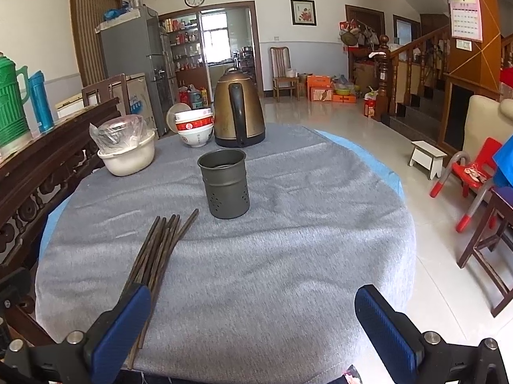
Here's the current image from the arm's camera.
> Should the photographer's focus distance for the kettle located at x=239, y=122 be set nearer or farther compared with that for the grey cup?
farther
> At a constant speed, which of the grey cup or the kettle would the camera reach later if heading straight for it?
the kettle
